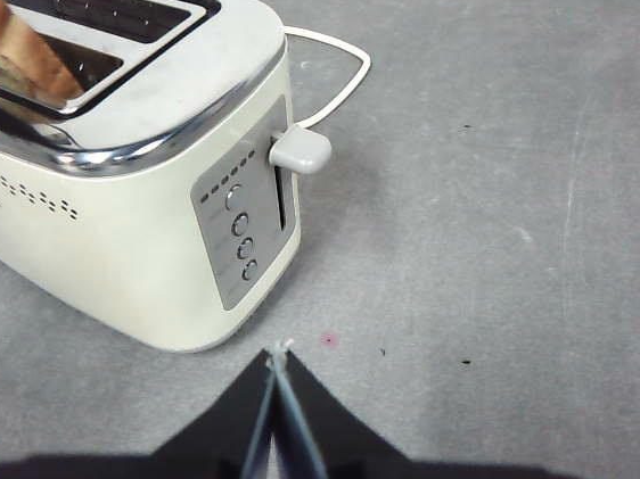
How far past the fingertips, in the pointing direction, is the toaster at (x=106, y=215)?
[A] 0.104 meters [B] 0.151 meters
A
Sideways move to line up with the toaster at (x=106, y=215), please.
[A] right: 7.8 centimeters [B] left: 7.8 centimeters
B
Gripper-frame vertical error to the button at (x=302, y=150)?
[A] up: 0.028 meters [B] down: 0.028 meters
A
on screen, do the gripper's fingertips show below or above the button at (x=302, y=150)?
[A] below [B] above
A
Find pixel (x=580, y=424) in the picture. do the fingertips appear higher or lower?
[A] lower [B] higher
B
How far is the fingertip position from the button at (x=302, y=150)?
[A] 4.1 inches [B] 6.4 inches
B
